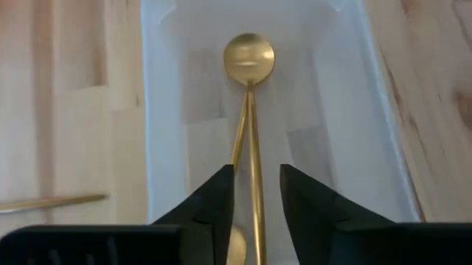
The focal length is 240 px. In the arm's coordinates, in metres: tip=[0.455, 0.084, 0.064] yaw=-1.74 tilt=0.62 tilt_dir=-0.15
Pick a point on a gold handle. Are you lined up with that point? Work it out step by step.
Gold handle: pixel (254, 147)
Where the gripper would land if lowered vertically: (253, 185)
Error right in the picture: about 0.001 m
Error up in the picture: about 0.028 m
Picture right, in the arm's axes = (cos(yaw), sin(yaw)) = (cos(-1.74), sin(-1.74)) = (-0.168, -0.986)
Picture up, in the arm's axes = (-sin(yaw), cos(yaw)) = (0.986, -0.168)
Move = error right * picture right + error up * picture up = 0.001 * (-0.168, -0.986) + 0.028 * (0.986, -0.168) = (0.027, -0.006) m
Target = tip + move = (0.455, 0.084) + (0.027, -0.006) = (0.482, 0.078) m
Length of the move = sqrt(0.027^2 + (-0.006)^2) = 0.028 m
Lined up (within 0.02 m)? 0.028 >= 0.02, so no
